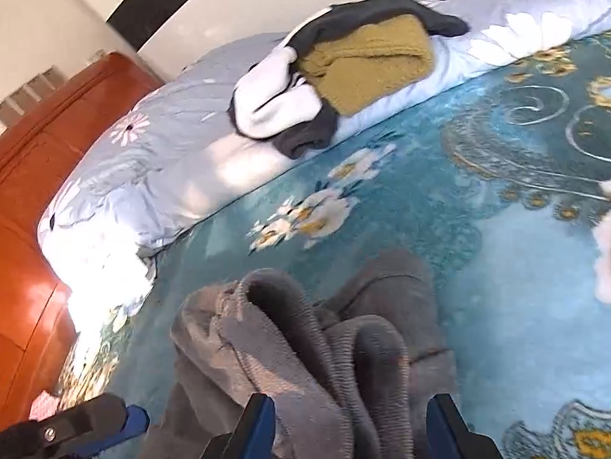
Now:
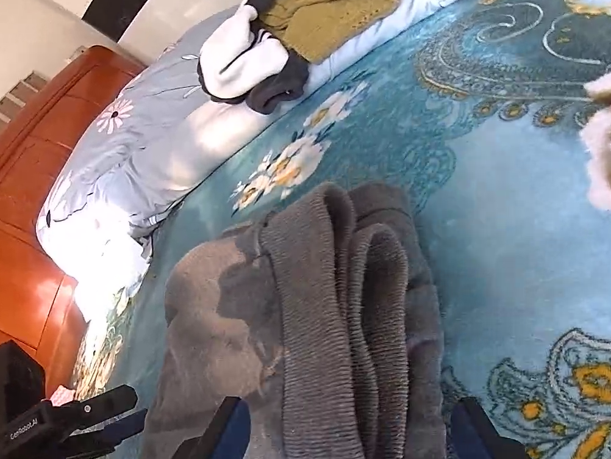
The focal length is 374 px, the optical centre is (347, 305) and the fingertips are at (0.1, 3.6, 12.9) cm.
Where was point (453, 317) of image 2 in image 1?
[472, 382]
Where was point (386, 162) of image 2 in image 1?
[415, 231]
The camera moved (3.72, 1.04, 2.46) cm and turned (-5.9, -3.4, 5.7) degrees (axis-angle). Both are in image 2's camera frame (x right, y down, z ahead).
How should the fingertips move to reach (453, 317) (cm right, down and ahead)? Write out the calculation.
Match in image 1: (472, 382)
Lens distortion: too large to triangulate
Depth ≈ 17.9 cm
Right of the camera = (x - centre x) · depth / focal length = (453 - 347) · 17.9 / 374 = 5.1 cm
Down from the camera = (y - centre y) · depth / focal length = (317 - 305) · 17.9 / 374 = 0.6 cm
Offset = (right, down, depth) - fingertips = (5.1, 0.6, 17.9) - (0.1, 3.6, 12.9) = (5.0, -3.0, 5.0) cm
Would the fingertips close on that exact spot? no
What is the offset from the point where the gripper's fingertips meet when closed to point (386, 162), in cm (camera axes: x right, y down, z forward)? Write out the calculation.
Match in image 1: (415, 231)
Lens distortion: small
With the camera's turn undone = (415, 231) rotated by (5.9, 3.4, -5.7) degrees = (430, 181)
Disparity in x = 430 - 386 = 44 px
Pixels from centre = 430 - 347 = 83 px
Depth = (focal length · move right - pixels from centre · move ahead) / disparity = (374 · 3.72 - 83 · 2.46) / 44 = (1391.28 - 204.18) / 44 = 1187.1 / 44 = 27.0 cm
Right of the camera ≈ 3.0 cm
Down from the camera ≈ -11.0 cm
Offset = (right, down, depth) - fingertips = (3.0, -11.0, 27.0) - (0.1, 3.6, 12.9) = (2.9, -14.6, 14.1) cm
Would the fingertips close on that exact spot? no
